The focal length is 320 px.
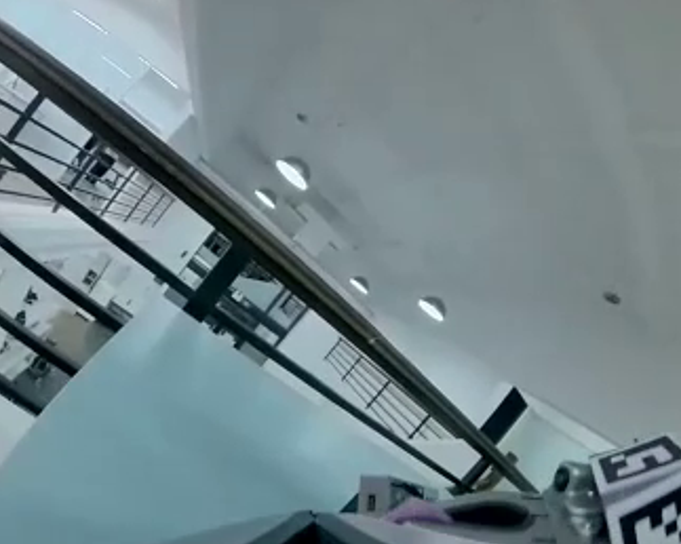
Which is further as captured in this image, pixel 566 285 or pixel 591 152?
pixel 566 285

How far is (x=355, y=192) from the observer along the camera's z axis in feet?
15.47

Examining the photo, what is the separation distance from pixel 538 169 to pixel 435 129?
105.5cm

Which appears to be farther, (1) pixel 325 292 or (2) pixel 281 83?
(2) pixel 281 83

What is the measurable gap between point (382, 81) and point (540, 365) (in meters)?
4.19

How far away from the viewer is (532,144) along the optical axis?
2559 millimetres

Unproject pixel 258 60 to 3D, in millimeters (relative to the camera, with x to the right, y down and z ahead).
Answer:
(-869, -2417, 3352)

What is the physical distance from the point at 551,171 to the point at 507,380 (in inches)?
148.12

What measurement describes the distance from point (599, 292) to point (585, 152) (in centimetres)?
145.4

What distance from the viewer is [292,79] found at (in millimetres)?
3655

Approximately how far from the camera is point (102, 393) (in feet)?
0.71

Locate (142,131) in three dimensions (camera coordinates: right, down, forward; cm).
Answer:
(-43.6, -33.8, 64.8)

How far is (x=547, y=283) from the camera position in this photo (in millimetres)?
3305

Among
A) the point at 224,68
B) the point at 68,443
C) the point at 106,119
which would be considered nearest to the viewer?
the point at 68,443

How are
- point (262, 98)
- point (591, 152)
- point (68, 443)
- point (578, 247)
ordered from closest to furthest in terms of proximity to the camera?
point (68, 443) < point (591, 152) < point (578, 247) < point (262, 98)

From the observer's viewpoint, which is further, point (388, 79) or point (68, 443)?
point (388, 79)

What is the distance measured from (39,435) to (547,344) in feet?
15.82

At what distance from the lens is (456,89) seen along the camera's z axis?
2.69 metres

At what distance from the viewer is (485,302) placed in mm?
4271

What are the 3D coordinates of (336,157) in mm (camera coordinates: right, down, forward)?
(-49, -1576, 4392)

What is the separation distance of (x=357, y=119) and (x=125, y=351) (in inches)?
152.57

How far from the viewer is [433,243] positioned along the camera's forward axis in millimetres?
4314

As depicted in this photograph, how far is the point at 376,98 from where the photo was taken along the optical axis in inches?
129.69
